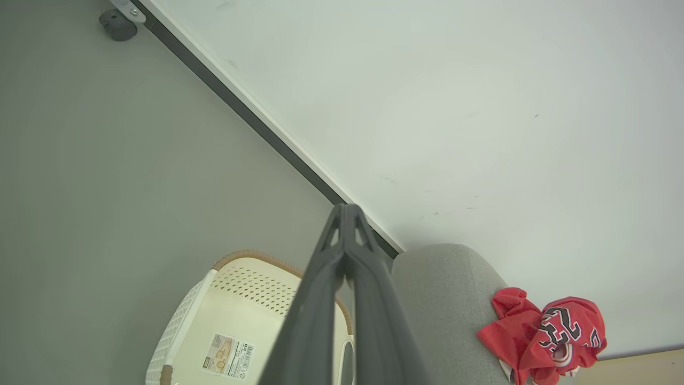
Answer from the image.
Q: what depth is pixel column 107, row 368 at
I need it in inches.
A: 13.2 inches
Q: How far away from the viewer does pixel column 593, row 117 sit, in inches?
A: 22.0 inches
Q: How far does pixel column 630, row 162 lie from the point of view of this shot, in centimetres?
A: 60.5 centimetres
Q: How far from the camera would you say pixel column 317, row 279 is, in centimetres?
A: 7.6 centimetres
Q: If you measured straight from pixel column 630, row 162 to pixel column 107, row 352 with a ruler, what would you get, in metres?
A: 1.126 metres
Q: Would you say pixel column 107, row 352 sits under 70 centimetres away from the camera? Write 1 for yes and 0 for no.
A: 1
